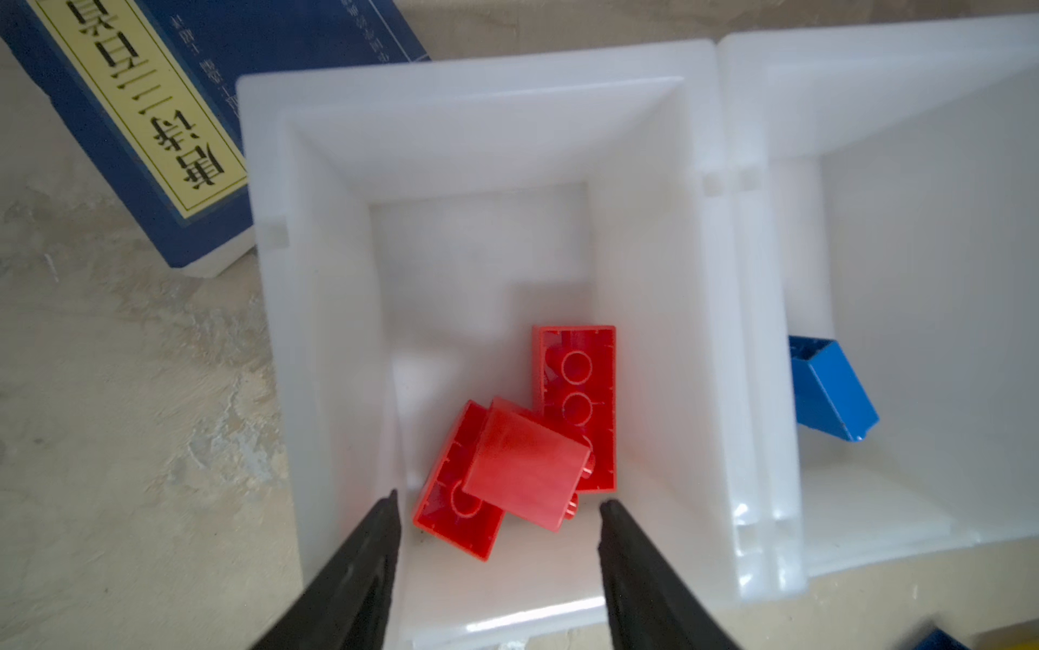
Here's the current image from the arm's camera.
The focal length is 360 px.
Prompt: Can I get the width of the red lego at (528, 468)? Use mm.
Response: about 37 mm

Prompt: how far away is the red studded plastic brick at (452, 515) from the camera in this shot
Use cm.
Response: about 13.9 cm

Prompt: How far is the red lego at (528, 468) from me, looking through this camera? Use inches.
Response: about 5.0 in

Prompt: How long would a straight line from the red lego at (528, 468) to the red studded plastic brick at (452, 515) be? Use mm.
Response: about 37 mm

